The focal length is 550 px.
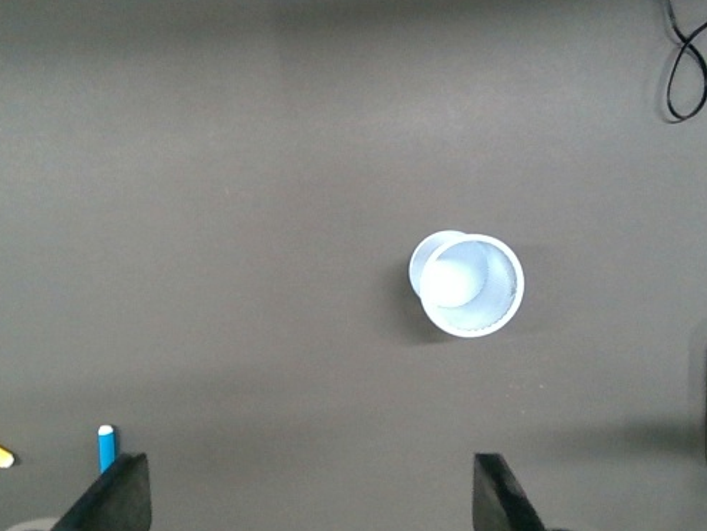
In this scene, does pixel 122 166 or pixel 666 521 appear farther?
pixel 666 521

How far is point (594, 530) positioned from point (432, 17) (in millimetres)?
578

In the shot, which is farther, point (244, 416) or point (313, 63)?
point (244, 416)

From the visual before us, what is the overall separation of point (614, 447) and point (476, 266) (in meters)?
0.257

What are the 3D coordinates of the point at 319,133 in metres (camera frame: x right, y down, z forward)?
(-0.035, -0.133, 0.561)

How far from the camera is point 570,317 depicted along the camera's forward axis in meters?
0.587

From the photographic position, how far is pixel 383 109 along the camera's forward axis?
559 millimetres

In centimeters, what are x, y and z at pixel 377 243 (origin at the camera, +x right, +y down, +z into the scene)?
(2.5, -2.3, 57.4)

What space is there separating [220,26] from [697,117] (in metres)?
0.486

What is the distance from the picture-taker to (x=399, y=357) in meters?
0.588

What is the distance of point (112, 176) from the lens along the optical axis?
56.1 centimetres

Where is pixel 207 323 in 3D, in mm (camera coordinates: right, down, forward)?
(-155, 62, 581)

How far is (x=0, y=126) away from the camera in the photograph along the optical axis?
0.553m

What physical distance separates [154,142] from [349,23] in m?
0.228

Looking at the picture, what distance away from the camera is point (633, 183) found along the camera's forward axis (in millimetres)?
572

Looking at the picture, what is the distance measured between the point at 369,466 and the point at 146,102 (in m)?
0.450

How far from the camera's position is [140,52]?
0.548m

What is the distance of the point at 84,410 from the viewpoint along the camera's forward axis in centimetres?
58.9

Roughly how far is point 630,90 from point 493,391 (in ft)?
1.107

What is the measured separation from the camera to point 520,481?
0.607 meters

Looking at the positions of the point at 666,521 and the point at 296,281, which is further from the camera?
the point at 666,521
